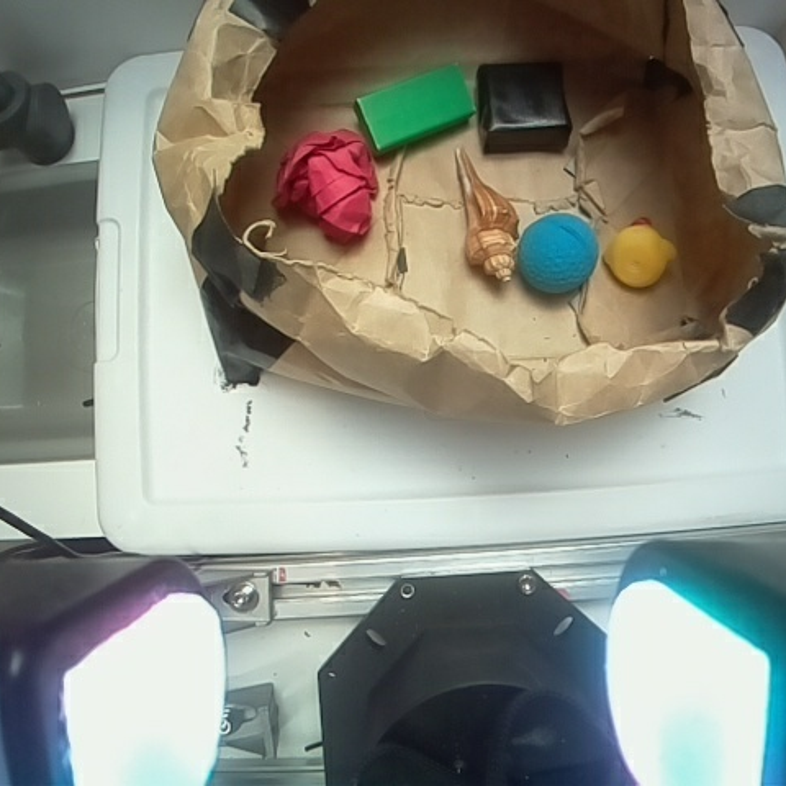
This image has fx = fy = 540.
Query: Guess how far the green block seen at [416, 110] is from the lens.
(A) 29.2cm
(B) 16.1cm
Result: A
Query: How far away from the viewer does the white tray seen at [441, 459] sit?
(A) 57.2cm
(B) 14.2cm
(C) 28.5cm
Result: C
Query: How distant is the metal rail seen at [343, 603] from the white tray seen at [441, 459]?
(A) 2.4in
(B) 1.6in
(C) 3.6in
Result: C
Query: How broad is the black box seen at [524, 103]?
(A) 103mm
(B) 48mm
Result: B
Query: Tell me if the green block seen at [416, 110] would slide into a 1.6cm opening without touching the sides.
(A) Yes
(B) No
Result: B
